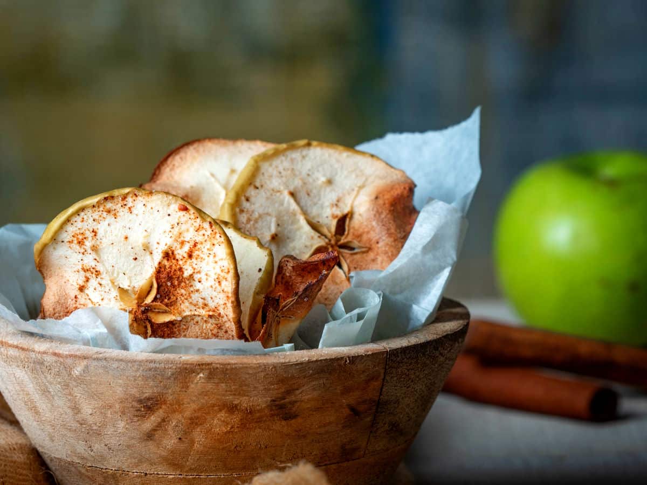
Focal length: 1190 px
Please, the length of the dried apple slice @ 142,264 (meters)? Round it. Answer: 0.06
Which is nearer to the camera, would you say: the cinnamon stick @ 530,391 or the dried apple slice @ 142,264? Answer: dried apple slice
